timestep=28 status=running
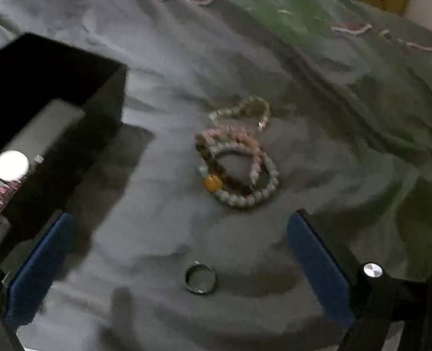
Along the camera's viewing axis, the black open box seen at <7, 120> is 0.19 meters out.
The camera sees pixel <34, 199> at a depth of 0.14 meters.
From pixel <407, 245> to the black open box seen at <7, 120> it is 0.37 meters.
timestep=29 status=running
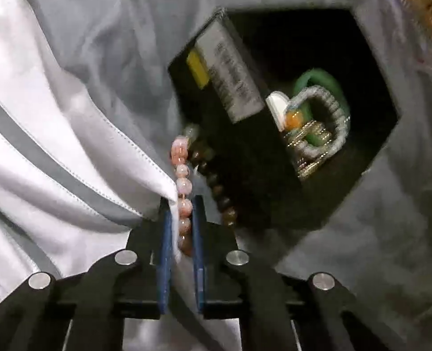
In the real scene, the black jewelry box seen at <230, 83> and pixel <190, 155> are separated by 0.05 meters, point to point.
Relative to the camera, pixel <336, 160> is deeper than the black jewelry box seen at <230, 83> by 0.09 meters.
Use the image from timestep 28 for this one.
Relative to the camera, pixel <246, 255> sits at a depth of 0.18 meters.
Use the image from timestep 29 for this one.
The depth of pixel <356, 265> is 0.22 meters.
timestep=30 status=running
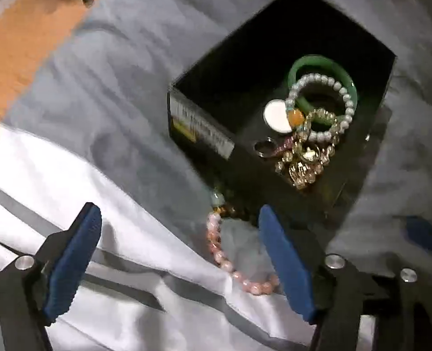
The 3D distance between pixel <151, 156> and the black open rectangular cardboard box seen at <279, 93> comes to 0.13 meters.
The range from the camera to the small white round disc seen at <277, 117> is 0.23 meters.
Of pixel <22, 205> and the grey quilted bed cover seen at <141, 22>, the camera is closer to pixel <22, 205>.
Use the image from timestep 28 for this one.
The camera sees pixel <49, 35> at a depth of 0.25 meters.
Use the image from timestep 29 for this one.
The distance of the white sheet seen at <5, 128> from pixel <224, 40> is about 0.10 meters.
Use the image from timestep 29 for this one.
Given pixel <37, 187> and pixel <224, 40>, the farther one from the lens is pixel <224, 40>.
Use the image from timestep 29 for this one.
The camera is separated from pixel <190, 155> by 0.15 meters.
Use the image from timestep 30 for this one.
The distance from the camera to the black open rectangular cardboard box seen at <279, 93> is 0.24 meters.
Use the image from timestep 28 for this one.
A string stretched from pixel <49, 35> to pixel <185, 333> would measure 0.33 meters.
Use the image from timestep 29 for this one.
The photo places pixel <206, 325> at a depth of 0.12 meters.
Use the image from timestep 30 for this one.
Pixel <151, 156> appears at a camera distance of 0.19 meters.
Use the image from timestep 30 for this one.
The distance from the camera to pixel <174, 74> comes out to 0.21 meters.
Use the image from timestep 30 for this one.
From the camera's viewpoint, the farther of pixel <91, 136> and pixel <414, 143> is pixel <414, 143>.
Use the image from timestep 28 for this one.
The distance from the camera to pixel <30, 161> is 0.19 meters.
